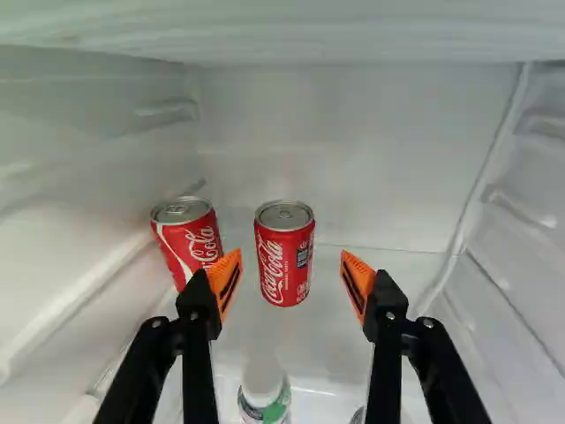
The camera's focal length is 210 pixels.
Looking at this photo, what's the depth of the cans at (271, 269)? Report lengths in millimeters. 206 mm.
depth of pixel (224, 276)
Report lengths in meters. Roughly 0.150 m from the viewpoint.
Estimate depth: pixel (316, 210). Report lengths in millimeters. Depth: 309 mm.
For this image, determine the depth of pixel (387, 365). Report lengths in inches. Close to 3.7 in.
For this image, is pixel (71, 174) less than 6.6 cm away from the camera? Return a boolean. False
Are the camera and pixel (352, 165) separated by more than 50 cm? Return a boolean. False
